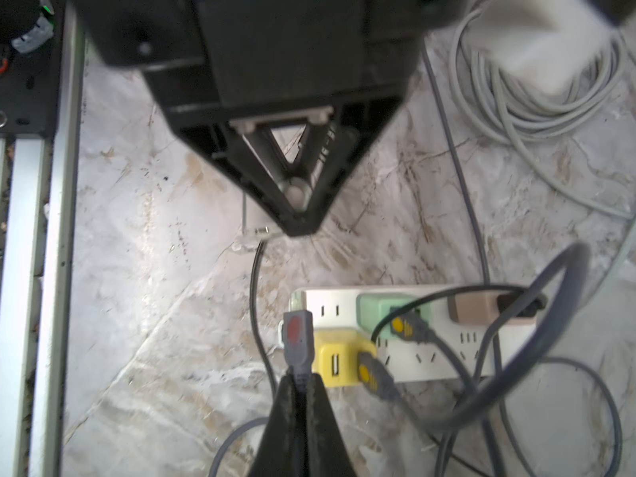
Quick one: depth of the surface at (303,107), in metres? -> About 0.07 metres from the camera.
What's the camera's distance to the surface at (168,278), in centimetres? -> About 23 centimetres from the camera.
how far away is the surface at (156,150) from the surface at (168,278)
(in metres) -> I get 0.11 metres.
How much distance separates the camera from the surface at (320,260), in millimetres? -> It's about 257 millimetres away.
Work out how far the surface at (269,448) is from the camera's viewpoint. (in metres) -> I'd say 0.06 metres.
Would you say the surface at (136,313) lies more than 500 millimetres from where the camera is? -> No.
